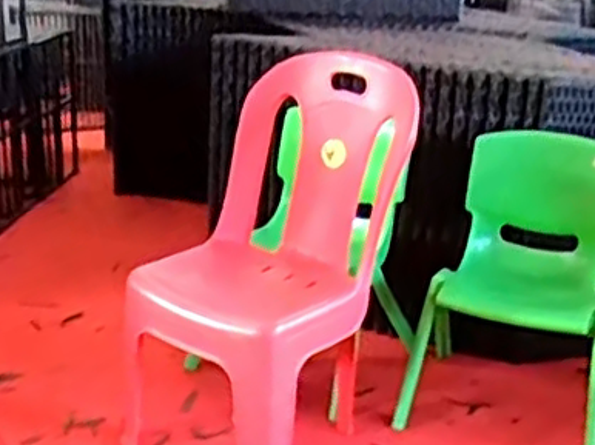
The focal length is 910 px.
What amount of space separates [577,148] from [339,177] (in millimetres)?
436

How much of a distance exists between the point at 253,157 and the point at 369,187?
0.752 feet

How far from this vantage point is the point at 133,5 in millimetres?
2844

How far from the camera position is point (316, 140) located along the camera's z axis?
1606mm

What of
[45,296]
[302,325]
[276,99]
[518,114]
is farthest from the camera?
[45,296]

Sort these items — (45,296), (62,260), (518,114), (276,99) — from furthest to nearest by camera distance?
(62,260), (45,296), (518,114), (276,99)

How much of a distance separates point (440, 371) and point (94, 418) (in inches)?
27.37

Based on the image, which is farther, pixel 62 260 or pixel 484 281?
pixel 62 260

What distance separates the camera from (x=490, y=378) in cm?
179.0

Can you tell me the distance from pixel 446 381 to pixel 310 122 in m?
0.629

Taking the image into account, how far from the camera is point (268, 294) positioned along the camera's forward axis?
5.336 ft

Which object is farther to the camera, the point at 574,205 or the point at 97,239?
the point at 97,239

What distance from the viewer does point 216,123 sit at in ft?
7.000

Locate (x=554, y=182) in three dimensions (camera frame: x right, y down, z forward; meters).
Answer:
(0.474, -0.074, 1.682)

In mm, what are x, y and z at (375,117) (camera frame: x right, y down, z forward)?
(129, -173, 1525)

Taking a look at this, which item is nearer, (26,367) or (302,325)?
(302,325)

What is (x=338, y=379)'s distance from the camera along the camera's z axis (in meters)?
1.661

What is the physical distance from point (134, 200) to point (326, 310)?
1672 millimetres

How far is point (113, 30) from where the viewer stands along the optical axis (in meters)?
2.879

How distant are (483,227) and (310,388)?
0.456 meters

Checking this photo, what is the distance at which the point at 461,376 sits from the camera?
6.013ft

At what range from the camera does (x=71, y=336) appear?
1950 millimetres

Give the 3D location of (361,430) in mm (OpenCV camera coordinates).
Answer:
(117, 380, 1653)
